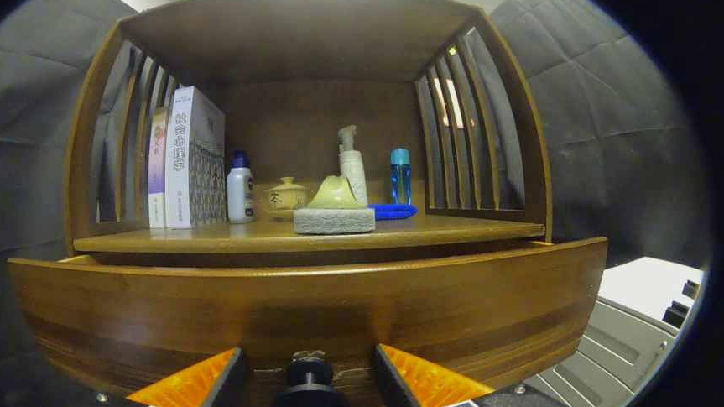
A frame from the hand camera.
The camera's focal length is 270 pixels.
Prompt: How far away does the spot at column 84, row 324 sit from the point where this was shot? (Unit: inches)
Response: Approximately 3.8 in.

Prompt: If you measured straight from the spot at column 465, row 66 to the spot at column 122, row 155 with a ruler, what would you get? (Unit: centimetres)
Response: Approximately 55.0 cm.

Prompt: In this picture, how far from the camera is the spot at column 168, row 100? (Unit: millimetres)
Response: Approximately 398 mm.

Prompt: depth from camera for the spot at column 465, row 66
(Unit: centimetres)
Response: Approximately 38.3 cm.

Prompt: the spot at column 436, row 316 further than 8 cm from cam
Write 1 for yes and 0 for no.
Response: 1

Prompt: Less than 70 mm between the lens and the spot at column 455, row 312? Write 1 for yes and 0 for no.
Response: 0

